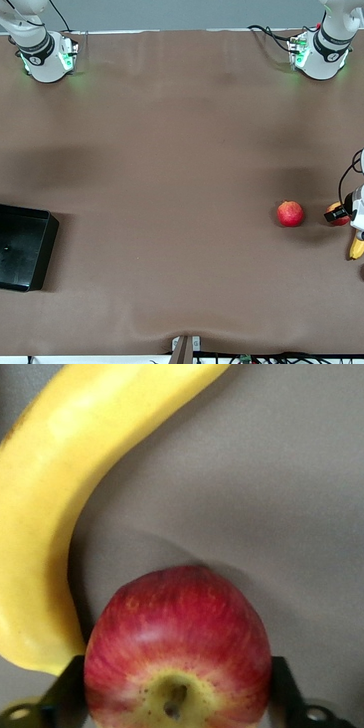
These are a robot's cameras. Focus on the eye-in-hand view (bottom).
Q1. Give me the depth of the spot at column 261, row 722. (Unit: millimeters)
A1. 202mm

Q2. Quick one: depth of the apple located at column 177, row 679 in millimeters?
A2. 132mm

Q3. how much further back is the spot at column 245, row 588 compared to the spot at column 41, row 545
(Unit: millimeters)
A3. 31mm

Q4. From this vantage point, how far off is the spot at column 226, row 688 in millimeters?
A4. 129mm

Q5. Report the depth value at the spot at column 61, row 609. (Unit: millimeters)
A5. 171mm

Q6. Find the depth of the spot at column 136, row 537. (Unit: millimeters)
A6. 182mm

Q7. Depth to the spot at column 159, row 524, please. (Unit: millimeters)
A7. 179mm

